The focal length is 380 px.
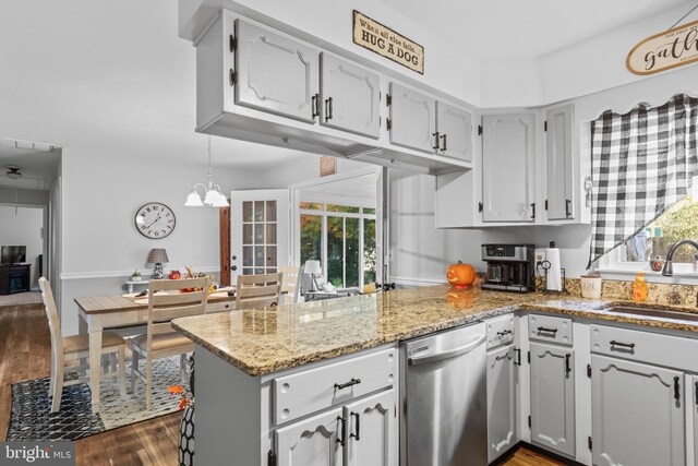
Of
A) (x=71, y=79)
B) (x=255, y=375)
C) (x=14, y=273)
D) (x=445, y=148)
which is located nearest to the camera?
(x=255, y=375)

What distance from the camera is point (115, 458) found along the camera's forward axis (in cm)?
226

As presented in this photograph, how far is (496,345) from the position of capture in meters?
2.09

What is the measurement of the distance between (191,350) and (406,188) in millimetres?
2363

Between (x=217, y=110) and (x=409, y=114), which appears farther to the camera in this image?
(x=409, y=114)

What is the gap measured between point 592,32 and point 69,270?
6154mm

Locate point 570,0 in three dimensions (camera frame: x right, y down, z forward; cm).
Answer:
(120, -126, 206)

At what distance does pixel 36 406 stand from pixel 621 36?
4.84 m

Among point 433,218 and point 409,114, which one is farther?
point 433,218

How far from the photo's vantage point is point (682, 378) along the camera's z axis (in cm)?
172

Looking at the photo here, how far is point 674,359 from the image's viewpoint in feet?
5.73

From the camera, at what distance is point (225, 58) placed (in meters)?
1.56

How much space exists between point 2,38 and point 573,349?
3956 mm

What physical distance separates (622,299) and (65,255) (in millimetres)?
6070

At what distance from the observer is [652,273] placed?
2.31 metres

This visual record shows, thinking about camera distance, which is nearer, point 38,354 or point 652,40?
point 652,40

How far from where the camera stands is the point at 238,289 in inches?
133

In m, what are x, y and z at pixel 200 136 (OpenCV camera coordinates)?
(-1.81, -1.17, 4.63)

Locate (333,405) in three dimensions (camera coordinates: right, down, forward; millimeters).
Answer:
(-55, 599, 1323)

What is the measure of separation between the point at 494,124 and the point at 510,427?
1985 mm

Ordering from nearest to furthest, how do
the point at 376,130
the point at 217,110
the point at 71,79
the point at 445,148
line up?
the point at 217,110 → the point at 376,130 → the point at 445,148 → the point at 71,79

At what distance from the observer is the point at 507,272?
108 inches

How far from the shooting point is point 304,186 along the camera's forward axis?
567 cm
